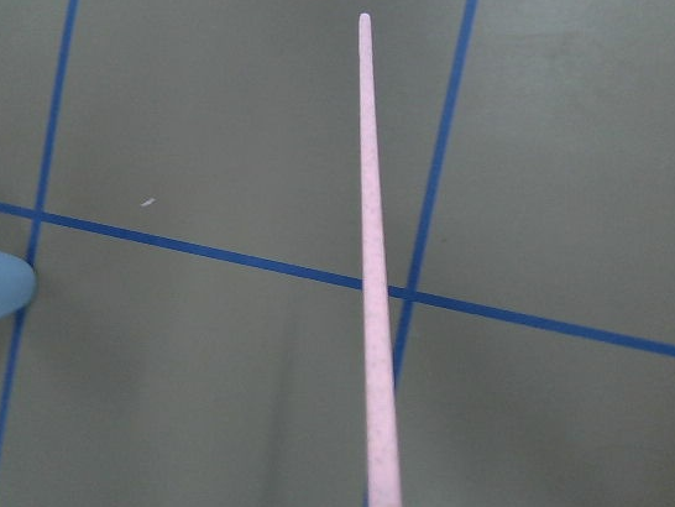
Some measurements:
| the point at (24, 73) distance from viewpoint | 59.8 centimetres |
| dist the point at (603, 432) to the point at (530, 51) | 34.6 centimetres |
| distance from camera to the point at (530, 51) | 51.8 centimetres |
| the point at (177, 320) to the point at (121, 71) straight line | 26.1 centimetres |
